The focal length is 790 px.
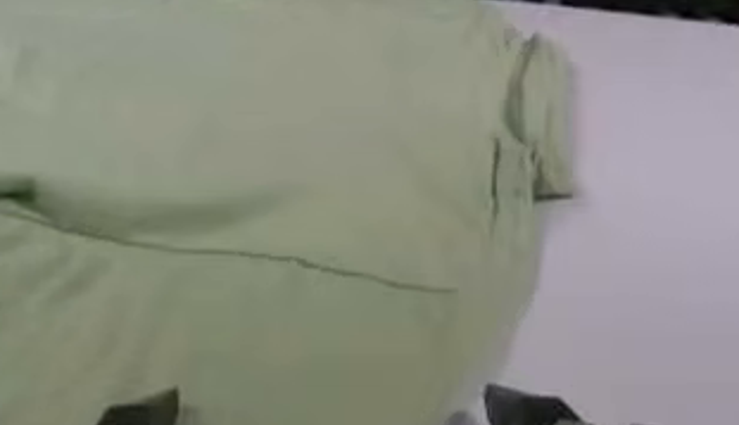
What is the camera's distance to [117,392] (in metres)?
0.237

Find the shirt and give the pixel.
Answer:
(143,131)

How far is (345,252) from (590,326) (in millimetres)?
97

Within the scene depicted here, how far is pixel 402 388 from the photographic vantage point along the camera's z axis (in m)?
0.253

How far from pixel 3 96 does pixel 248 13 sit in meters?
0.208

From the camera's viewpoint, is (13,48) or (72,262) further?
(13,48)

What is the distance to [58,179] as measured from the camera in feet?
1.098

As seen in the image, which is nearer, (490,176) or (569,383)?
(569,383)

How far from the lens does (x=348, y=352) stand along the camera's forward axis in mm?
264

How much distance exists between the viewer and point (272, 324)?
0.273 m

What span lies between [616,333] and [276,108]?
8.82 inches

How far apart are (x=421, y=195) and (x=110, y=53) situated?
24.5 centimetres

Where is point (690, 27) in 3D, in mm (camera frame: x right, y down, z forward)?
(249, -144, 636)

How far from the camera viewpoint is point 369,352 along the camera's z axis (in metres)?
0.266

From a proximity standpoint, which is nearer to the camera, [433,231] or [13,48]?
[433,231]

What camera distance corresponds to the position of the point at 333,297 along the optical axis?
0.289 metres

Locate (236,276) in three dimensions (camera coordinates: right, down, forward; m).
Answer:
(-0.051, 0.024, 0.295)

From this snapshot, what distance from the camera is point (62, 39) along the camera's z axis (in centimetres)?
50.4
